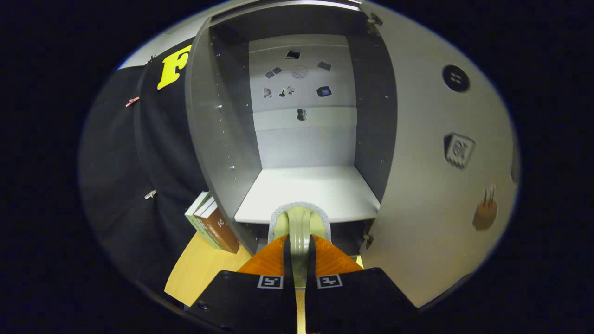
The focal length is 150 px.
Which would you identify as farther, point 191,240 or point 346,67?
point 191,240

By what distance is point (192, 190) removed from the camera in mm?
689

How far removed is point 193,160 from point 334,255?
0.754 meters

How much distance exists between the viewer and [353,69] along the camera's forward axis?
0.356m

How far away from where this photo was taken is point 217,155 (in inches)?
10.58

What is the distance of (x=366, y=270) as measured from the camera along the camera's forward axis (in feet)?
0.226

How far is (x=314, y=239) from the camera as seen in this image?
0.131 metres

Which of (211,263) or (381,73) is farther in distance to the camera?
(211,263)

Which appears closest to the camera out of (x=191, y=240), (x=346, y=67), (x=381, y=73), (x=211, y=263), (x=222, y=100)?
(x=381, y=73)

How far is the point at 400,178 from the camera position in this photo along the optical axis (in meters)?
0.215

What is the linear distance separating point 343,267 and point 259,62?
0.585 m

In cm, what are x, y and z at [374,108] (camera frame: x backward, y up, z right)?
(-31.2, 18.1, 18.0)

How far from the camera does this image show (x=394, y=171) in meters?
0.232

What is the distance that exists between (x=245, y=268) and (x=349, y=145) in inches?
19.91

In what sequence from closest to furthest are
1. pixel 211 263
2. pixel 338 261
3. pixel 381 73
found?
1. pixel 338 261
2. pixel 381 73
3. pixel 211 263

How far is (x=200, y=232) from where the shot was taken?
0.450m

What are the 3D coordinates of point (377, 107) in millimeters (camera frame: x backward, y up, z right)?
(-295, 177, 180)

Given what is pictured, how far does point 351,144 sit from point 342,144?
32 mm

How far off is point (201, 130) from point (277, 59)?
1.230ft

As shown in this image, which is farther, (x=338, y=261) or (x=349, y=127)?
(x=349, y=127)

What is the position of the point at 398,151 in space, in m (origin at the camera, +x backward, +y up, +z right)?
(-0.215, 0.040, 0.163)

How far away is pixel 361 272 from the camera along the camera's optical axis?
67 mm

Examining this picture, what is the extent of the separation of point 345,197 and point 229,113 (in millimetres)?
363
